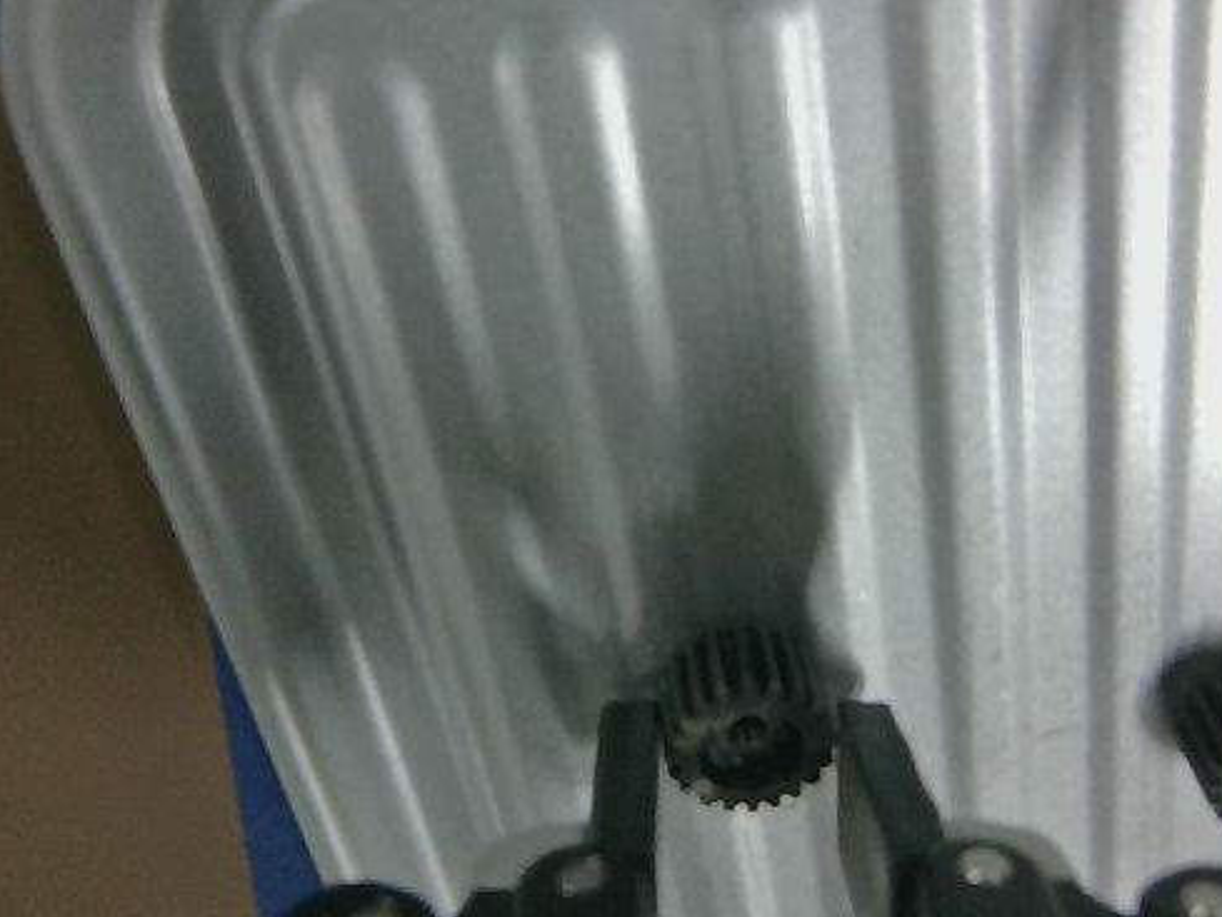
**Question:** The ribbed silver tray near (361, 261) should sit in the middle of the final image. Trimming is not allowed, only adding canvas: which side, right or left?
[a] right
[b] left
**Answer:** b

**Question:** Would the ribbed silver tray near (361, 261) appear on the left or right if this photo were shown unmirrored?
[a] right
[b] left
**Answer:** b

